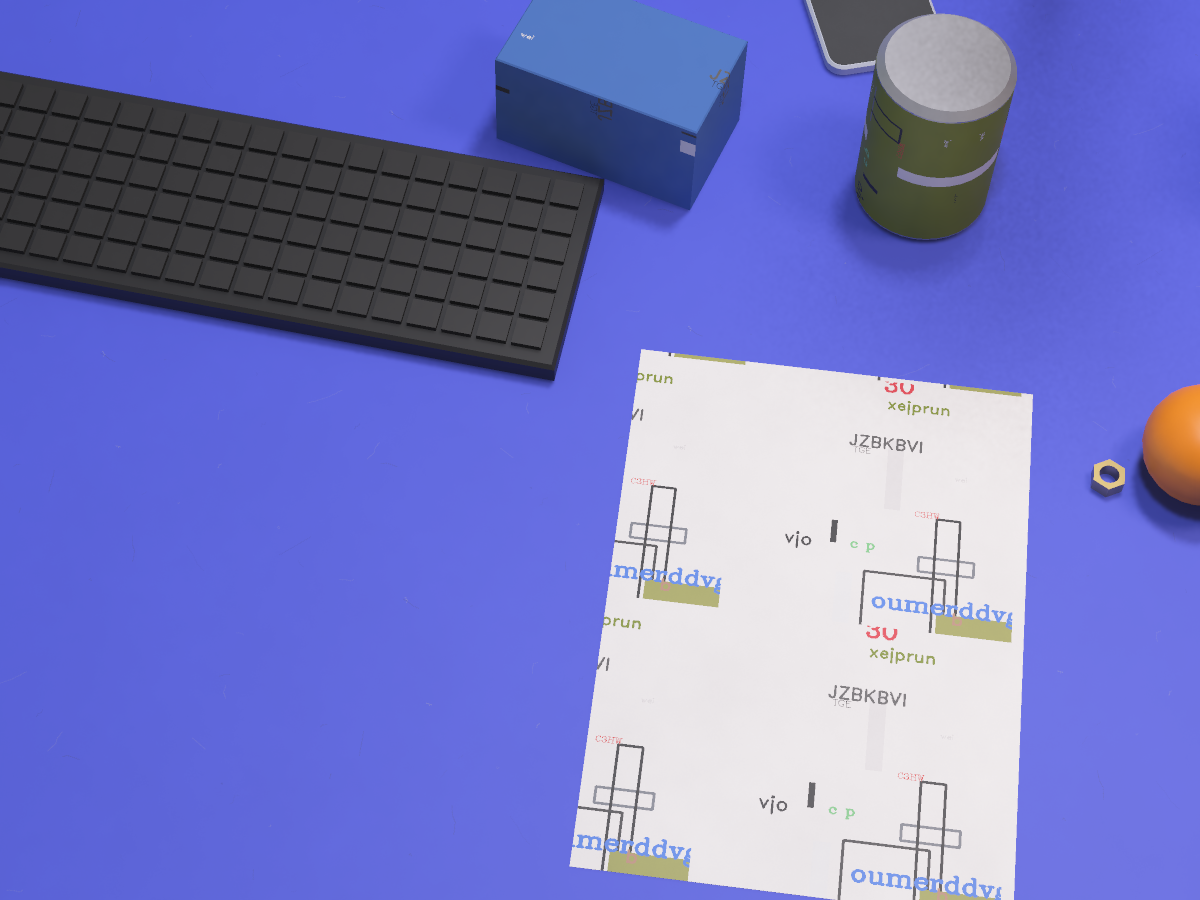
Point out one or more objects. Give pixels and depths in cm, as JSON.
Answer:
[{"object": "box", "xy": [621, 93], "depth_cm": 131.6}, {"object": "keyboard", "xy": [291, 225], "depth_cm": 133.4}]

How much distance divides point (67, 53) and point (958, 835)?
0.676m

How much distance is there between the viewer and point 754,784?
1.183 m

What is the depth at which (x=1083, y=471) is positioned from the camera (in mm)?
1280

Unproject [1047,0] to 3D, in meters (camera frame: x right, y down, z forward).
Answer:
(0.265, -0.266, 1.450)

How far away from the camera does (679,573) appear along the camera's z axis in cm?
124.3

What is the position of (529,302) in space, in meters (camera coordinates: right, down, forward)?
(-0.038, -0.079, 1.307)

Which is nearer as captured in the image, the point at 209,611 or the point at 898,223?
the point at 209,611

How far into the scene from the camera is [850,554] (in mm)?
1251

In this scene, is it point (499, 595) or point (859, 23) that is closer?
point (499, 595)

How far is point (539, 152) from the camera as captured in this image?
137.9 cm

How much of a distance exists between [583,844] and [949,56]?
0.453 metres

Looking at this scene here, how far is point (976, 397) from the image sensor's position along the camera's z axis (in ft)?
4.272

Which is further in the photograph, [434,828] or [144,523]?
[144,523]

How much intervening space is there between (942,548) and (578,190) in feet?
0.934

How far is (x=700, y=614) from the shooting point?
1231 mm

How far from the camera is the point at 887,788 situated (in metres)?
1.184

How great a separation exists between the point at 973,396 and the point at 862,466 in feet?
0.249
